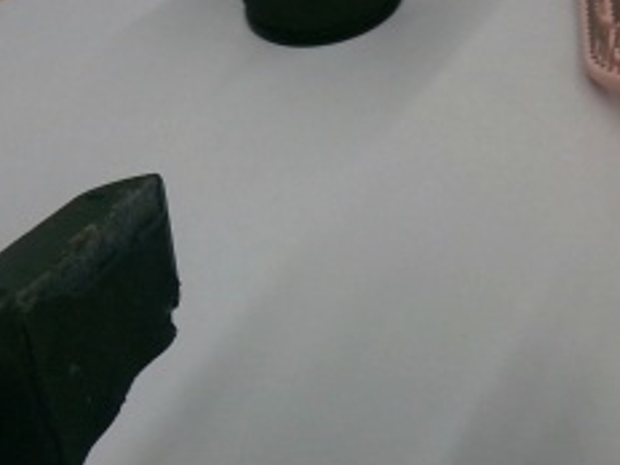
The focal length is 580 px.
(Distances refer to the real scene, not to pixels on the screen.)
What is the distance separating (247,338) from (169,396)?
28mm

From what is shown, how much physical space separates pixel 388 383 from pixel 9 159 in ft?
0.662

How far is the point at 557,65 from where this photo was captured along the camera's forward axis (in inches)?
9.23

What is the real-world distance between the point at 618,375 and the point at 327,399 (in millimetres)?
81

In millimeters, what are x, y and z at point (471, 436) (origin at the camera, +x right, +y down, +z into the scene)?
(43, 54, 148)

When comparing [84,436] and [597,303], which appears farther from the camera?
[597,303]

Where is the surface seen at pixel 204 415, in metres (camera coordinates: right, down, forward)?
(-0.029, 0.052, 0.172)

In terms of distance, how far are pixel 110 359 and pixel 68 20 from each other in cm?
31.9

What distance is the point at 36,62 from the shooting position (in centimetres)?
32.4

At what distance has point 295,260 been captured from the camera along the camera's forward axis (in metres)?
0.200

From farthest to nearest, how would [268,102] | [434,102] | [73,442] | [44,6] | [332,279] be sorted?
1. [44,6]
2. [268,102]
3. [434,102]
4. [332,279]
5. [73,442]

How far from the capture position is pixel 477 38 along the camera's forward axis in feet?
0.845

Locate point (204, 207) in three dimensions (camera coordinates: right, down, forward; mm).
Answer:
(-39, -10, 227)

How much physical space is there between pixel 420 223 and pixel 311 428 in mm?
78

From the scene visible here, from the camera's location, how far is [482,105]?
9.00 inches

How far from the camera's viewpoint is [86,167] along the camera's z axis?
0.257 metres

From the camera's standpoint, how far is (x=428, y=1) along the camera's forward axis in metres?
0.286

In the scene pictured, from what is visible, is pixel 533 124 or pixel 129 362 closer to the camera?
pixel 129 362

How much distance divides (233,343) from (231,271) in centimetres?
2.8

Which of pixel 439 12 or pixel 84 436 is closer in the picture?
pixel 84 436

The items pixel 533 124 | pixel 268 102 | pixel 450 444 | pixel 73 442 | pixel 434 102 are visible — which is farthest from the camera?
pixel 268 102

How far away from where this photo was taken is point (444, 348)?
0.166 metres

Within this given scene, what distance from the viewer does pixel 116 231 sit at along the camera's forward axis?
8.3cm
